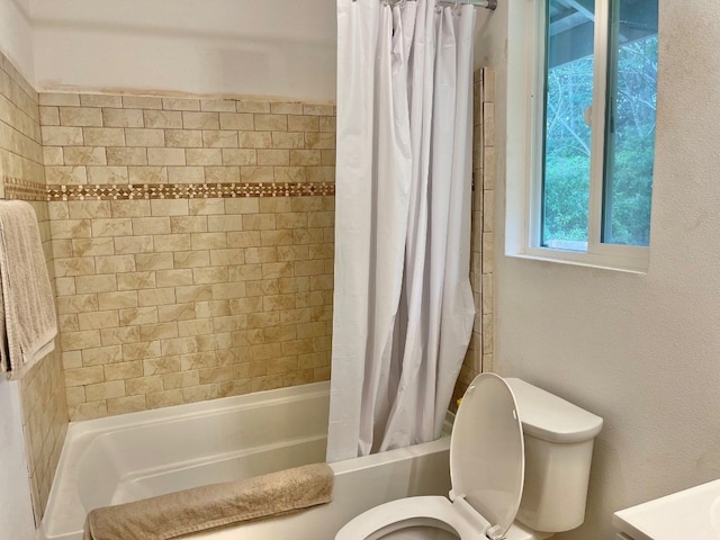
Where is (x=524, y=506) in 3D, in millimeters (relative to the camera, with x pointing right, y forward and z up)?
(538, 1602, -772)

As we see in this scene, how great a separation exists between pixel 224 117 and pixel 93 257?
0.94m

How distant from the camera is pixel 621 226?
1.63 metres

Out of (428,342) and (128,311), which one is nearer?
(428,342)

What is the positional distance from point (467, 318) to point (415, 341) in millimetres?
268

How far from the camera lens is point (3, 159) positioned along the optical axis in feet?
5.19

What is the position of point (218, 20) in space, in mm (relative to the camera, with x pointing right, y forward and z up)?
(-707, 2459, 1248)

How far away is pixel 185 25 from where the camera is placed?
7.88ft

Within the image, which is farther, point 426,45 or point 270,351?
point 270,351

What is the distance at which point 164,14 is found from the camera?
2367mm

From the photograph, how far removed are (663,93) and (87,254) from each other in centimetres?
240

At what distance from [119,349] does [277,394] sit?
852mm

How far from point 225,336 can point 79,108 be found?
1298 millimetres

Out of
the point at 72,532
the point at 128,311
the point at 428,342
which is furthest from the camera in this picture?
the point at 128,311

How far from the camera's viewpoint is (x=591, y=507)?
1.69 metres

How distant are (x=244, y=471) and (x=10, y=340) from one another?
1.70 m

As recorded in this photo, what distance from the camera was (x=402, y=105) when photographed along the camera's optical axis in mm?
1854

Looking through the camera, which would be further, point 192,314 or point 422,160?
point 192,314

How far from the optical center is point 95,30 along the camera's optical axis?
2.27m

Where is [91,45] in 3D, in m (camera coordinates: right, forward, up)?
(-1.24, 2.28, 1.04)

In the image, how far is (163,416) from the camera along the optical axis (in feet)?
8.27

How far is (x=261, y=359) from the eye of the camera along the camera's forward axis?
107 inches

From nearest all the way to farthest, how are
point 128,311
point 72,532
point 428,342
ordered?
point 72,532
point 428,342
point 128,311
